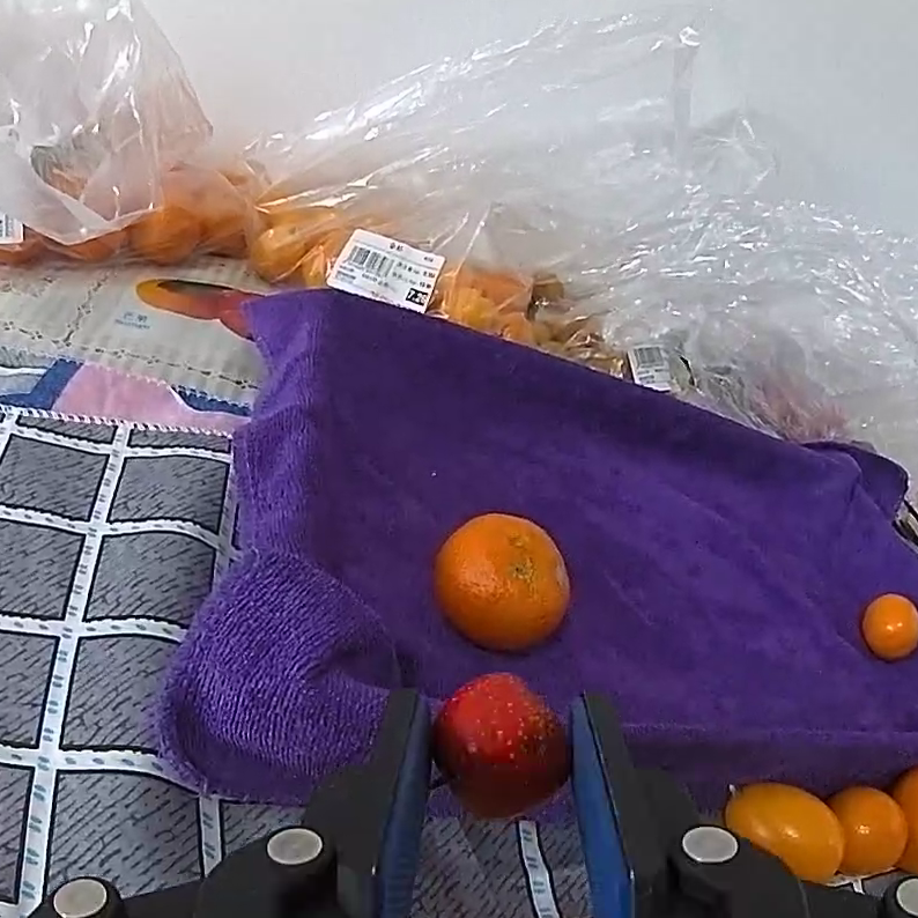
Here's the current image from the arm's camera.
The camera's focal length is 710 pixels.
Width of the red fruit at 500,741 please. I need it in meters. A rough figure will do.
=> About 0.02m, judging by the image.
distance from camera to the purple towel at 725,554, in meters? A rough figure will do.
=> I'd estimate 0.32m.
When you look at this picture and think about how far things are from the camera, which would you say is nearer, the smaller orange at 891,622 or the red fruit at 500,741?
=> It's the red fruit.
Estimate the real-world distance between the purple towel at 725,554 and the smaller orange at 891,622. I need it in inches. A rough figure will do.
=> About 4in, straight-line.
